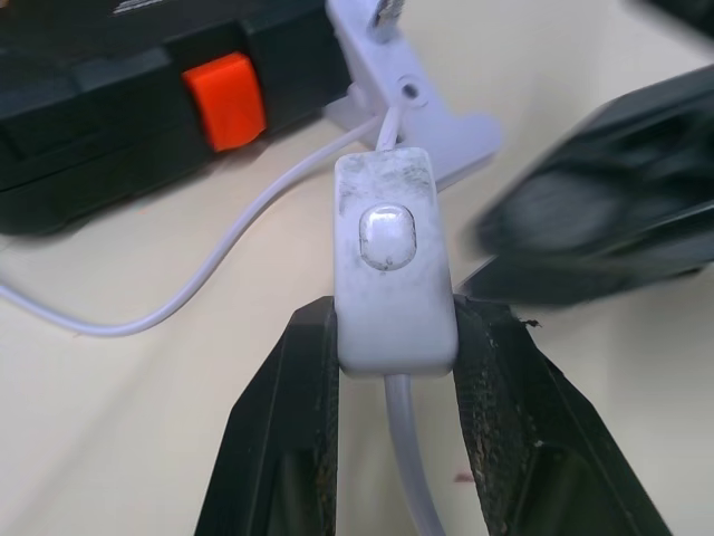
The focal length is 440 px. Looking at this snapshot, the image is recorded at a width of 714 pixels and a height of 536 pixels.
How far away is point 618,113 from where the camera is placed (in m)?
0.087

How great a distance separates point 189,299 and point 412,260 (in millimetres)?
114

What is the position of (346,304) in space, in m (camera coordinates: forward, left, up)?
(0.089, 0.002, -0.007)

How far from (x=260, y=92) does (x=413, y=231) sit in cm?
14.1

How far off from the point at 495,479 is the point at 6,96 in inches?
7.48

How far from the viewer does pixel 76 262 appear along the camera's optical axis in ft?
0.605

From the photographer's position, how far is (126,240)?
0.625ft

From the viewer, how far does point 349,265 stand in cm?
9.3

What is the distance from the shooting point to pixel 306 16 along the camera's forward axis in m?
0.192

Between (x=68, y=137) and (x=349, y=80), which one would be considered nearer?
(x=68, y=137)

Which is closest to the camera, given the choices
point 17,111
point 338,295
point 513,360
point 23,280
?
point 513,360

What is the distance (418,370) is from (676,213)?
0.054 meters

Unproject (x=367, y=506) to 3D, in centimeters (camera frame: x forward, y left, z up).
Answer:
(11.3, -0.3, -6.1)

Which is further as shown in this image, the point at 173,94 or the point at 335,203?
the point at 173,94

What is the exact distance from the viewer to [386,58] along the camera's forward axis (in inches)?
7.93

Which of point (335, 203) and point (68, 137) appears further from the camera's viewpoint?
point (68, 137)

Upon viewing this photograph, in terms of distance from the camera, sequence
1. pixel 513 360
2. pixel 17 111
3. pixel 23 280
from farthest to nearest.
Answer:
pixel 23 280, pixel 17 111, pixel 513 360

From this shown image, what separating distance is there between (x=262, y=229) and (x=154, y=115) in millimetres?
63

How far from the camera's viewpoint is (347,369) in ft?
0.282

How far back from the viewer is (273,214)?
19.7 cm

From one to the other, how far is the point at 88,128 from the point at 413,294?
15.0 cm

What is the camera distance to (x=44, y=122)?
0.510 ft

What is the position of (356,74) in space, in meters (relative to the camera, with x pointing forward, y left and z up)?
(0.210, 0.000, 0.094)
